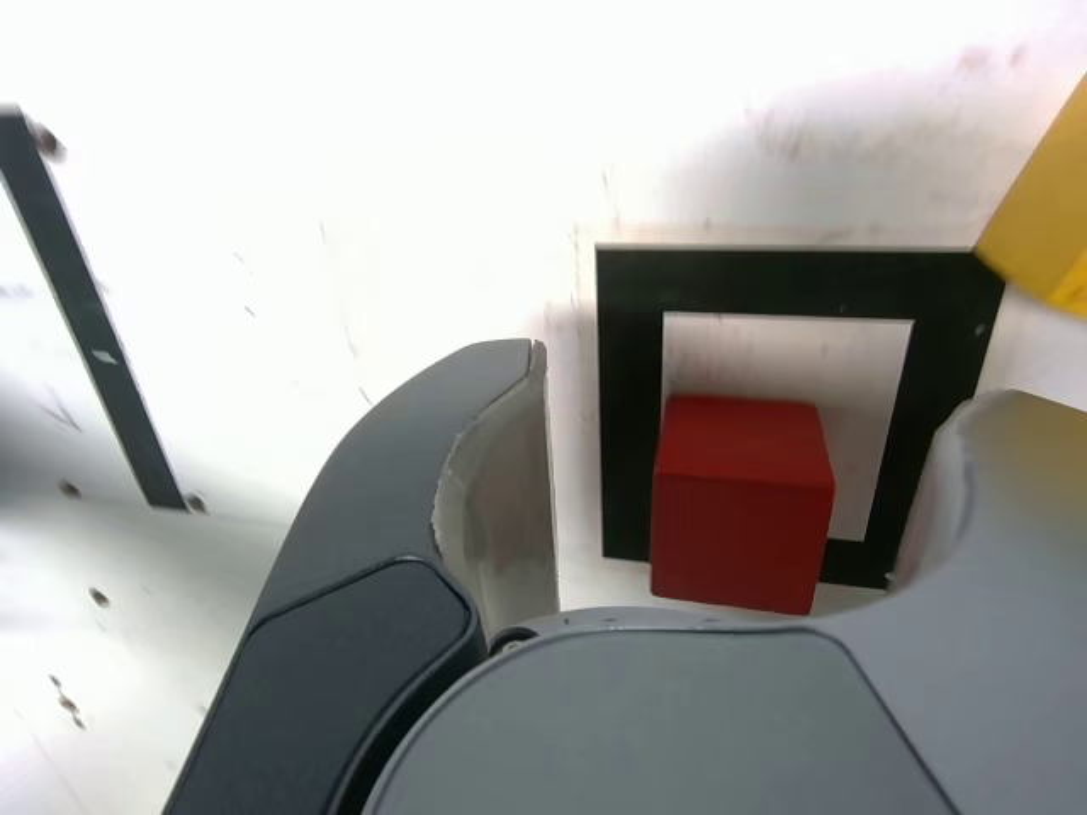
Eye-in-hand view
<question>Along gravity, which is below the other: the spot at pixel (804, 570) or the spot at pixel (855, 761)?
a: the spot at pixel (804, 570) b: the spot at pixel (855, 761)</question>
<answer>a</answer>
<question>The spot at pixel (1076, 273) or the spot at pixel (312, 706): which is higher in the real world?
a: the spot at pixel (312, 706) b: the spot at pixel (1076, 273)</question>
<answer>a</answer>
